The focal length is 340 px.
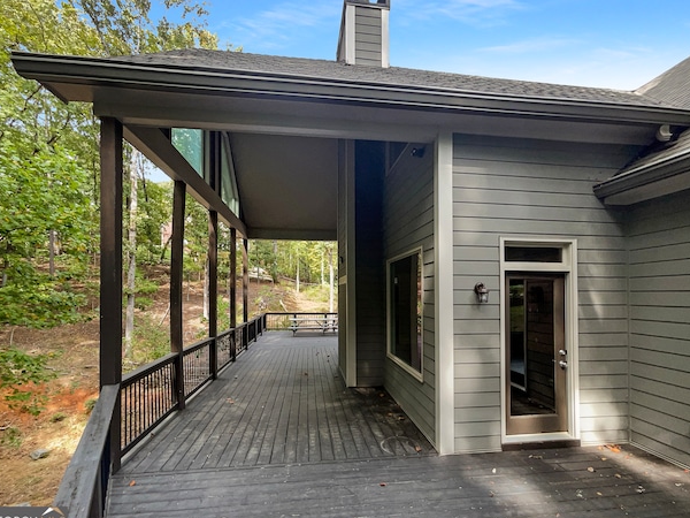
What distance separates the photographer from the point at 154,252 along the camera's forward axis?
42.2ft

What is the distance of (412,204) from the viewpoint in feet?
13.6

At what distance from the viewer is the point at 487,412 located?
322cm

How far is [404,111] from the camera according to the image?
3089mm

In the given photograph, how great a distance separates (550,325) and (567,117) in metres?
2.07

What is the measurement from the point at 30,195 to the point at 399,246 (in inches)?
220

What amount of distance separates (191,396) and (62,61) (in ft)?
14.0

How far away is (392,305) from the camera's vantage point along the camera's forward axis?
519 cm

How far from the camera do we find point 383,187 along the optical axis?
5660mm

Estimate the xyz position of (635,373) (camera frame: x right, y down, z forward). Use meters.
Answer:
(2.93, 1.15, 3.34)

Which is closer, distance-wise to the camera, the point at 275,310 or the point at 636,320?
the point at 636,320

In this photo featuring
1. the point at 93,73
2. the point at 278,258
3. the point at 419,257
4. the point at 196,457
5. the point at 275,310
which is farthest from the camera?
the point at 278,258

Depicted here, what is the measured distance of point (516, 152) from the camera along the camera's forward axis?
3.36m

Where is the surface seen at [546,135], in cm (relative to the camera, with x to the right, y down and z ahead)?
(202, -124, 332)

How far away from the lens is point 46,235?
18.9 ft

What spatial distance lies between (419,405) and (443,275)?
1.62 meters

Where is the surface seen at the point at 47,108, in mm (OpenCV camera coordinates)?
(-8166, -4133, 9473)

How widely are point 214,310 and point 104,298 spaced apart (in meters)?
2.97

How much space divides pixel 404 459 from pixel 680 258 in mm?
3077

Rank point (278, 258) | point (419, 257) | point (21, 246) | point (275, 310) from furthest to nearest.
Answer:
point (278, 258)
point (275, 310)
point (21, 246)
point (419, 257)

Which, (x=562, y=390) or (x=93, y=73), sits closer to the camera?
(x=93, y=73)

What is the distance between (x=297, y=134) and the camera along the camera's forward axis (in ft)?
10.7

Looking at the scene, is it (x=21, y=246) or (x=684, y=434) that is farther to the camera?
(x=21, y=246)
